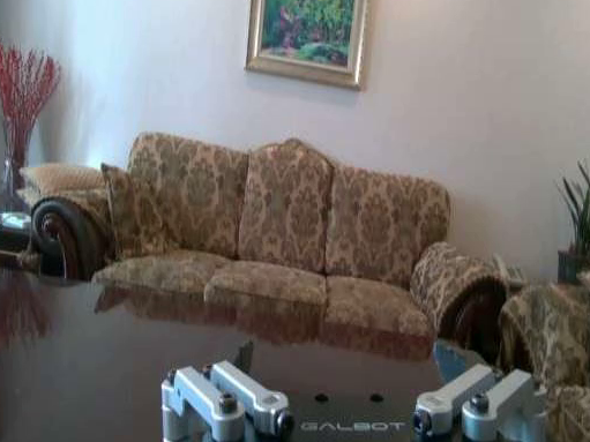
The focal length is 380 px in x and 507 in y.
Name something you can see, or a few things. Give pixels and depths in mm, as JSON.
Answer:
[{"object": "wall", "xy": [502, 84], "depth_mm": 2505}]

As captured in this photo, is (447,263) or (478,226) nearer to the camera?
(447,263)

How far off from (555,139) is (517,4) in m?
0.75

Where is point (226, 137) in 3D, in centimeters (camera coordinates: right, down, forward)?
(-47.5, -44.0, 269.2)

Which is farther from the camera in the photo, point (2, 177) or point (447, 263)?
point (2, 177)

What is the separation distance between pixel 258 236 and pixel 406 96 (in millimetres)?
1256

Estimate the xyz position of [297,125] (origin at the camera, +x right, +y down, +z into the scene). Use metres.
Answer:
(0.020, -0.505, 2.649)

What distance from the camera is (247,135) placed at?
8.799ft

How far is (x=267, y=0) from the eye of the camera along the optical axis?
101.77 inches

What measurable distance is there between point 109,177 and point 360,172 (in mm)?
1424

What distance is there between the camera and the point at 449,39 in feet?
8.26

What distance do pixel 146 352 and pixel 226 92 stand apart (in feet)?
6.24

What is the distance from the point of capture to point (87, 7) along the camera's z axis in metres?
2.71

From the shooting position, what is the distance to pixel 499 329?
169.5 centimetres

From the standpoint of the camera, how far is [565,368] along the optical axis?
4.310 feet

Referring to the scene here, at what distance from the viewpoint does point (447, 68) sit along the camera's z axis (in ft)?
8.31

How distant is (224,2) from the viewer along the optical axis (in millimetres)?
2630

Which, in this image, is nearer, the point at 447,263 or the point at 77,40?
the point at 447,263
